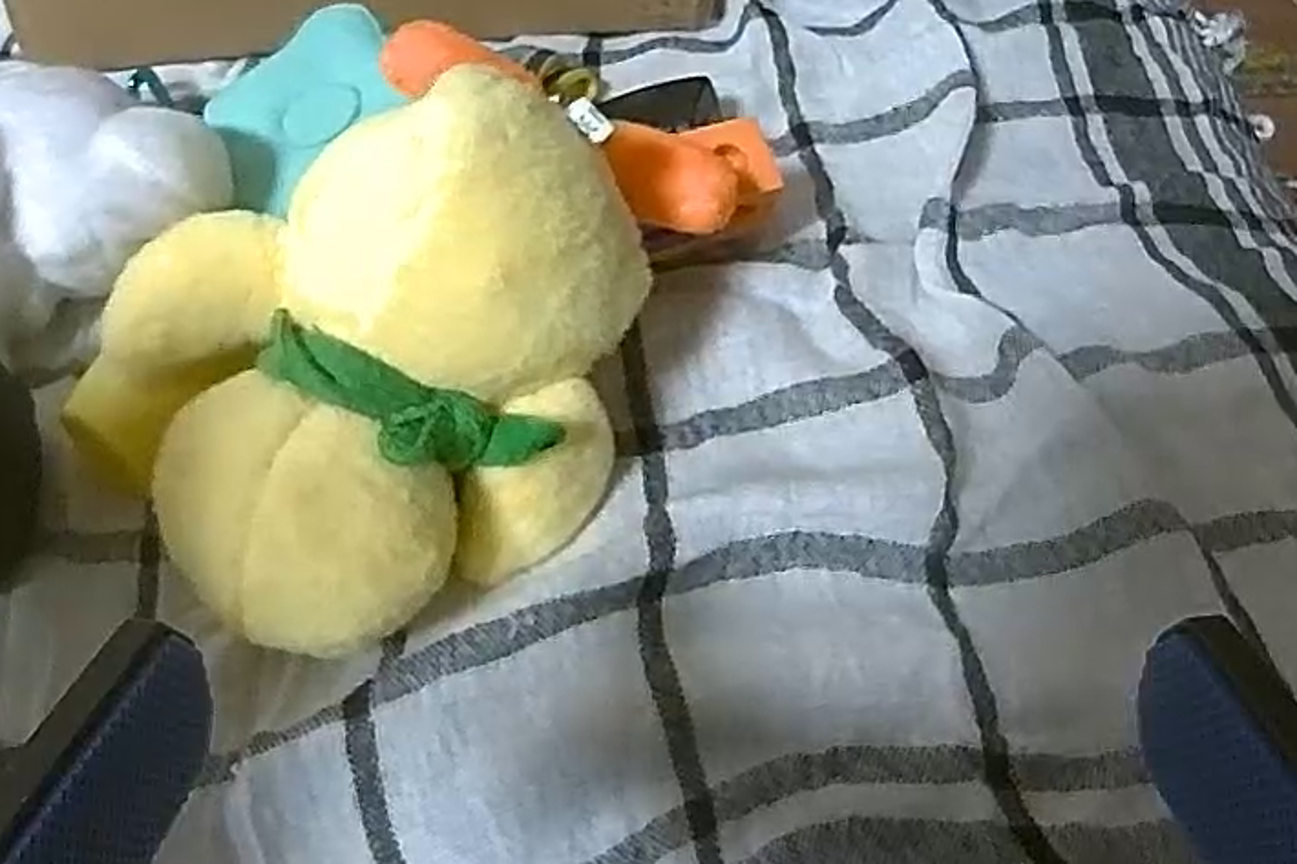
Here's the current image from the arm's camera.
**Question:** If the screen darkens row by row starting at the top, which of the yellow plush duck or the teal star plush seen at (315, 84) goes dark first?
**Answer:** the teal star plush

**Question:** If the picture were gradually cropped from its right side, which of the white plush seen at (11, 200) or the yellow plush duck would survive longer?
**Answer:** the white plush

**Question:** Sliding the teal star plush seen at (315, 84) straight sideways out of the frame, which way is the shorter trip, right or left?
**Answer:** left

**Question:** Trading the positions of the white plush seen at (11, 200) and the teal star plush seen at (315, 84), which of them, the teal star plush seen at (315, 84) or the white plush seen at (11, 200), moves to the right?
**Answer:** the white plush

